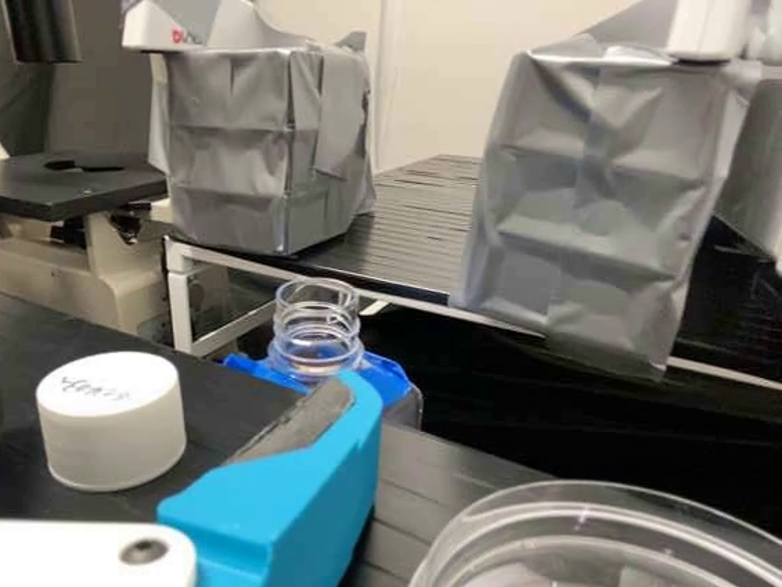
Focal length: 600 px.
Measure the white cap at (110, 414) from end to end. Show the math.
Real size ~ 4.2 cm
Opposite edges: (101, 354), (123, 488)
Size in pixels = sqrt((123 - 101)**2 + (488 - 354)**2) = 136 px
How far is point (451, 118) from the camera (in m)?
1.043
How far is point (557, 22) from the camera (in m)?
0.916
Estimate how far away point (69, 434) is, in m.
0.165
